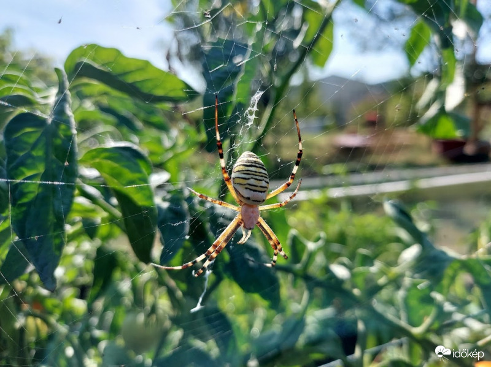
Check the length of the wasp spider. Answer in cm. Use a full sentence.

The longest side of the wasp spider is approximately 4 centimeters.

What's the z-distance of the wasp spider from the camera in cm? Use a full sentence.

The wasp spider has a depth from the camera of 11 centimeters.

